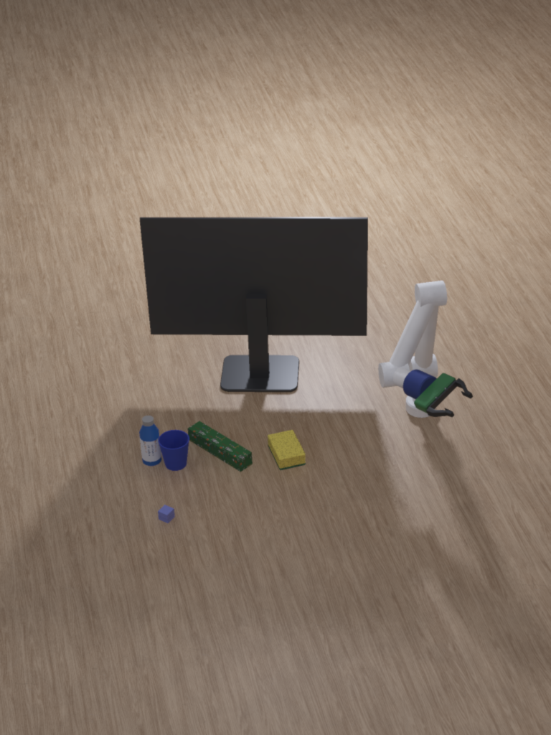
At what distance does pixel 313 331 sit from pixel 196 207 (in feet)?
3.50

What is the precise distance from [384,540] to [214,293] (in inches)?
34.37

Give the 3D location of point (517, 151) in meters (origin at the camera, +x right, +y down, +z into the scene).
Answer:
(0.872, -0.779, 5.153)

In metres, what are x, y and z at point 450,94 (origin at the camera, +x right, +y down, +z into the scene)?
(0.677, -1.059, 5.548)

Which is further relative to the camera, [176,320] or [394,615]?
[176,320]

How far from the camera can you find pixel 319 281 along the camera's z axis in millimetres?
3896

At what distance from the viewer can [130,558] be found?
3498 mm

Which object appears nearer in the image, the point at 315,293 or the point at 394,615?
the point at 394,615

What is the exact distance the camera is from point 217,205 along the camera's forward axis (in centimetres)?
489.7

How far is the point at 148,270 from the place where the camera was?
3905mm

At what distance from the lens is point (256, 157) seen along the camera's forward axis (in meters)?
5.17

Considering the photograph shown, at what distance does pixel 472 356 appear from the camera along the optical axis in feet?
13.58

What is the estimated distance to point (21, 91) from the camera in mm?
5685

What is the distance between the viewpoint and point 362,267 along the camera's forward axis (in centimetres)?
386.3

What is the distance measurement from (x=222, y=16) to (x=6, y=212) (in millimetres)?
1811

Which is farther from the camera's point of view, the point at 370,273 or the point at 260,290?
the point at 370,273

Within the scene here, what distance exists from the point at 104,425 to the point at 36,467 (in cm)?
23.6
